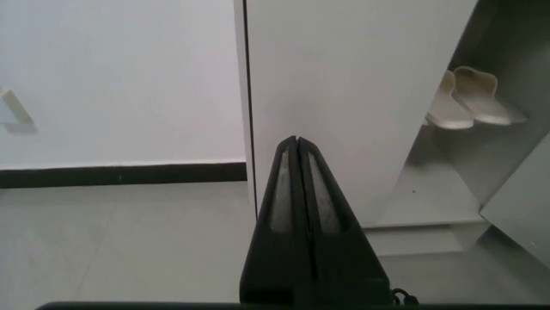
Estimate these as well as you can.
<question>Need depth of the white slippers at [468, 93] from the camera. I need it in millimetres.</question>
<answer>Approx. 584 millimeters.</answer>
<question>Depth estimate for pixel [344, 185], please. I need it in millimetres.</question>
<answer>Approx. 535 millimeters.</answer>
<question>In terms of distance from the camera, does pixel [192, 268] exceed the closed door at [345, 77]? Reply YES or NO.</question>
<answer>YES.</answer>
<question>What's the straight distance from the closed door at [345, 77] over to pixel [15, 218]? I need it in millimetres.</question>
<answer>Approx. 1017 millimeters.</answer>
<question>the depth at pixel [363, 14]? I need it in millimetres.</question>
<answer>Approx. 331 millimeters.</answer>
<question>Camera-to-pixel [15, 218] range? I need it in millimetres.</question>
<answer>Approx. 829 millimeters.</answer>
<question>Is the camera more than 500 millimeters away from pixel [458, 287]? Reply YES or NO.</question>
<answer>YES.</answer>
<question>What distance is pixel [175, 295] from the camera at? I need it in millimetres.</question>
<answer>Approx. 683 millimeters.</answer>
